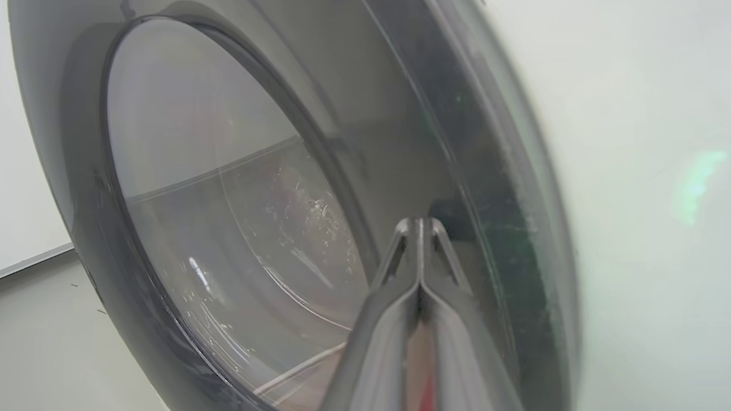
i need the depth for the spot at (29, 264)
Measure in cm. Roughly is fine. 97 centimetres.
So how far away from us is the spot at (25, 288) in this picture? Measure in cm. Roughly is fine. 89 centimetres.
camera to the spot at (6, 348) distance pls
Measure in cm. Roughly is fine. 74 centimetres.
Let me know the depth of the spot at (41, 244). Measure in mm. 968 millimetres.
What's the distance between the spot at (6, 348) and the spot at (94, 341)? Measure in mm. 154 millimetres.
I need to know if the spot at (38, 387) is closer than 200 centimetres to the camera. Yes.
